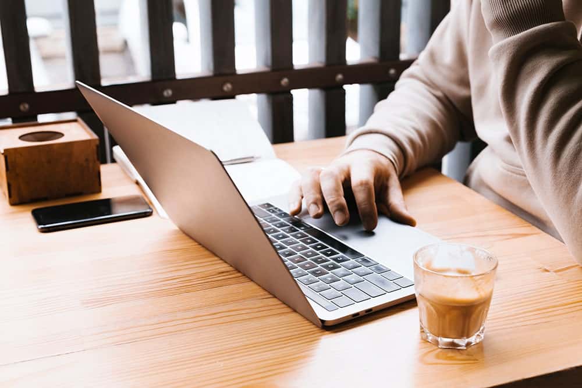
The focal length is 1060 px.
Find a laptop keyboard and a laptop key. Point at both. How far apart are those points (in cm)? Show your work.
Laptop keyboard: at (325, 262), depth ~ 103.1 cm
Laptop key: at (333, 243), depth ~ 107.6 cm
Difference across the image ~ 1.9 cm
Depth difference = 107.6 - 103.1 = 4.5 cm
Straight-line distance = sqrt(difference across the image**2 + depth difference**2) = sqrt(1.9**2 + 4.5**2) = 4.9 cm
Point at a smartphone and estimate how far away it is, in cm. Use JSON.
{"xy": [90, 213], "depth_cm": 119.9}
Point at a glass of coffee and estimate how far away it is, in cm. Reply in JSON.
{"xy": [453, 292], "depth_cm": 89.1}
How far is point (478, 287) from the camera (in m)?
0.89
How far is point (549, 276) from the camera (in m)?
1.02
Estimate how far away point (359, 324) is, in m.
0.94
